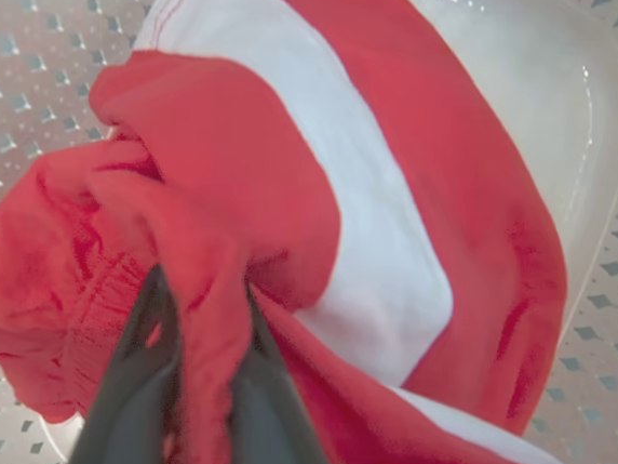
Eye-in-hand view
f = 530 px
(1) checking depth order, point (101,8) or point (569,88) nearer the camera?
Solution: Point (101,8) sits closer.
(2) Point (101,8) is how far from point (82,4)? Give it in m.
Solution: About 0.009 metres apart.
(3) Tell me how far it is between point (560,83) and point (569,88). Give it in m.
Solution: Around 0.004 metres.
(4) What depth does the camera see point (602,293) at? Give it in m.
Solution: Somewhere near 0.195 metres.
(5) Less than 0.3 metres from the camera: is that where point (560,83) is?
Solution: Yes.
